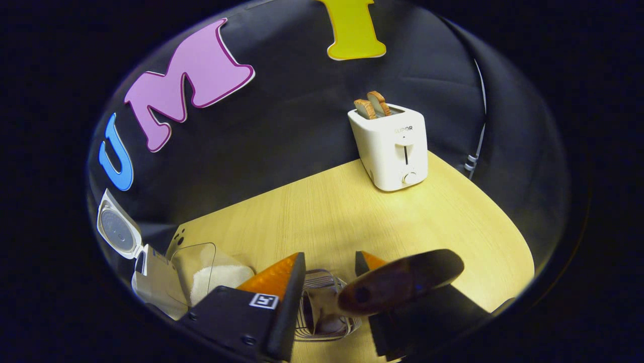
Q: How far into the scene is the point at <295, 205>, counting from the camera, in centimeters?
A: 41 cm
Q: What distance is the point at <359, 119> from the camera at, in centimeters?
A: 30 cm
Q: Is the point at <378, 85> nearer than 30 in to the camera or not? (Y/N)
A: Y
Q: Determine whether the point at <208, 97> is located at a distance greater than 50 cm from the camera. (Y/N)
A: N
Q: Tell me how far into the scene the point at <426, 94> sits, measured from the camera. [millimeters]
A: 331 mm
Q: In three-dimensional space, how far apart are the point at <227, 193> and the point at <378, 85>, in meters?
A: 0.58 m
